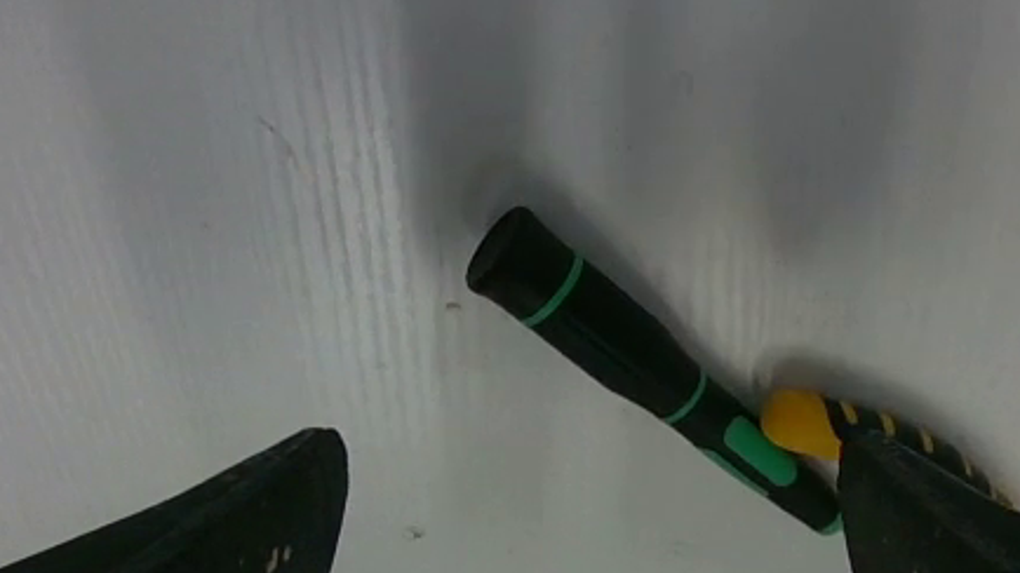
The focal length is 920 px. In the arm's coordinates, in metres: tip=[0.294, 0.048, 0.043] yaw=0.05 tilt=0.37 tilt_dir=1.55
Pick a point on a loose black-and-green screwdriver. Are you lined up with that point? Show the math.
Loose black-and-green screwdriver: at (642, 367)
Where the gripper would land: (589, 353)
Error right in the picture ≈ 0.010 m
Error up in the picture ≈ -0.004 m
Picture right, in the arm's axes = (cos(yaw), sin(yaw)) = (cos(0.05), sin(0.05)) = (0.999, 0.050)
Picture up, in the arm's axes = (-sin(yaw), cos(yaw)) = (-0.050, 0.999)
Move = error right · picture right + error up · picture up = 0.010 · (0.999, 0.050) + (-0.004) · (-0.050, 0.999) = (0.010, -0.003) m
New position = tip + move = (0.294, 0.048) + (0.010, -0.003) = (0.304, 0.045) m
Length of the move = √(0.010² + (-0.003)²) = 0.010 m
Lined up (within 0.02 m)? 0.010 < 0.02, so yes
